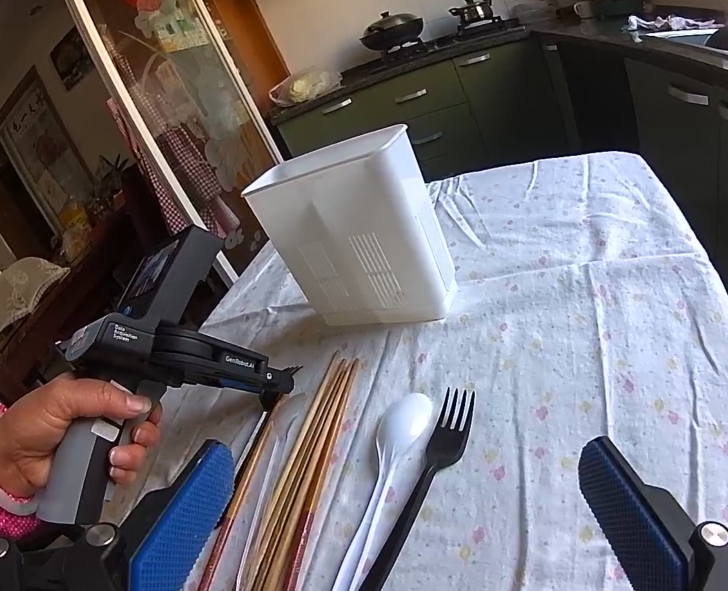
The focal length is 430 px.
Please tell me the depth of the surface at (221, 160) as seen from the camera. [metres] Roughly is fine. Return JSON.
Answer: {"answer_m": 1.51}
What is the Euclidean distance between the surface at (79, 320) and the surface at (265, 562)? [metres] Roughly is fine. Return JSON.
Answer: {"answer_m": 2.48}
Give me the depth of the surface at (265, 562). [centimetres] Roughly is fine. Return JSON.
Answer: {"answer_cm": 24}
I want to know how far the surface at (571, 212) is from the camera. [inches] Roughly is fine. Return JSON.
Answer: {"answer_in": 16}
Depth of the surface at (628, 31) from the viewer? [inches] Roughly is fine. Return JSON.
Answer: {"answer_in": 34}
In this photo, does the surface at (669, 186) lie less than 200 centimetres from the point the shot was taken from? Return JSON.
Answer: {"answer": true}
